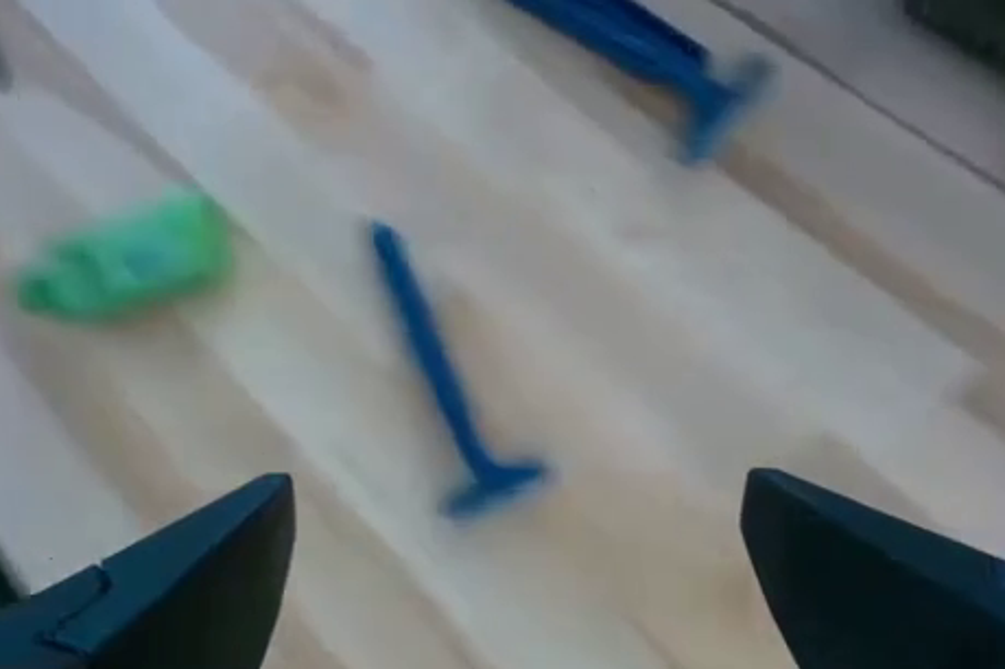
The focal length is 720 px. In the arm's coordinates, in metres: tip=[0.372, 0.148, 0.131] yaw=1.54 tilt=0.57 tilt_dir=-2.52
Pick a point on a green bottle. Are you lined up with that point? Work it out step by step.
Green bottle: at (154, 254)
Where the gripper would land: (653, 483)
Gap right in the picture ≈ -0.185 m
Gap up in the picture ≈ 0.087 m
Picture right, in the arm's axes = (cos(yaw), sin(yaw)) = (cos(1.54), sin(1.54)) = (0.031, 1.000)
Picture up, in the arm's axes = (-sin(yaw), cos(yaw)) = (-1.000, 0.031)
Move = gap right · picture right + gap up · picture up = -0.185 · (0.031, 1.000) + 0.087 · (-1.000, 0.031) = (-0.093, -0.182) m
Target = tip + move = (0.372, 0.148) + (-0.093, -0.182) = (0.279, -0.034) m
Distance to move = √((-0.093)² + (-0.182)²) = 0.204 m
Lined up (within 0.02 m)? 0.204 ≥ 0.02, so no
